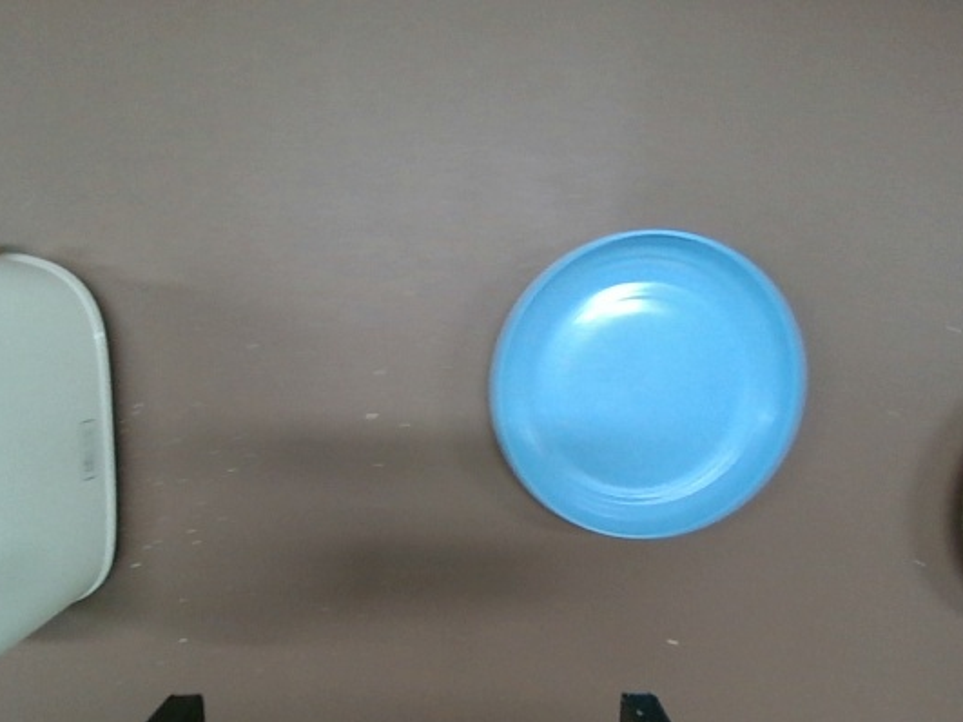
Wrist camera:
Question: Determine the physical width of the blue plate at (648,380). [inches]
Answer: That'd be about 7.9 inches.

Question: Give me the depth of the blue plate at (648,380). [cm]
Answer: 46.3 centimeters, roughly.

